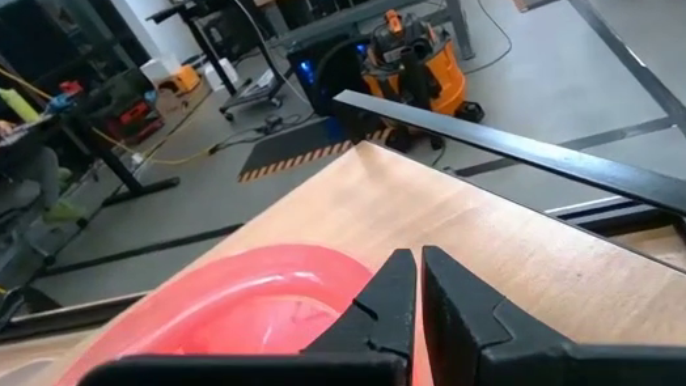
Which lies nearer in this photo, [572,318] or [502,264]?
[572,318]

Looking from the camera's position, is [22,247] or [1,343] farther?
[22,247]

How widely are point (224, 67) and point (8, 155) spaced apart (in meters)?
2.247

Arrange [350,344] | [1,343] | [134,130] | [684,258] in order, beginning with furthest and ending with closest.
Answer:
1. [134,130]
2. [1,343]
3. [684,258]
4. [350,344]

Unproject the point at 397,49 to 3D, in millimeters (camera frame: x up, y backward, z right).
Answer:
(663, -1947, 253)

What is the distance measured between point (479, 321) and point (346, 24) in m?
3.052

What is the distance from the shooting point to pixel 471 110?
213.7 cm

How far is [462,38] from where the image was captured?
2895 millimetres

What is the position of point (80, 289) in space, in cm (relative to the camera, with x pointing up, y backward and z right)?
(-58.1, -266.8, -156.7)

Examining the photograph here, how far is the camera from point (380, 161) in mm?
243

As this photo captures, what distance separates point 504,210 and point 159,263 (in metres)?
2.634

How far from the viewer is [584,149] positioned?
165.0 cm

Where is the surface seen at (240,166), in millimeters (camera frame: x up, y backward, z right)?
(187, -3104, -725)

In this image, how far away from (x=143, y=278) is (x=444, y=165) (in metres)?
1.777

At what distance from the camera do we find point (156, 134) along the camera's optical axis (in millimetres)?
4613

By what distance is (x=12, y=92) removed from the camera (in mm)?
2801

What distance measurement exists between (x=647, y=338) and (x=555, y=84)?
233.4 cm

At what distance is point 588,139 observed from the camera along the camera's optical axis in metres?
1.688

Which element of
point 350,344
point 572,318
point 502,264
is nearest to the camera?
point 350,344

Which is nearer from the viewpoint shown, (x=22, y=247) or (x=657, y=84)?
(x=657, y=84)

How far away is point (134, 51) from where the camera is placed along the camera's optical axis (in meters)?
5.437

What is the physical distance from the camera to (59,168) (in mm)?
3123

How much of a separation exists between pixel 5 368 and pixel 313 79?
8.410ft
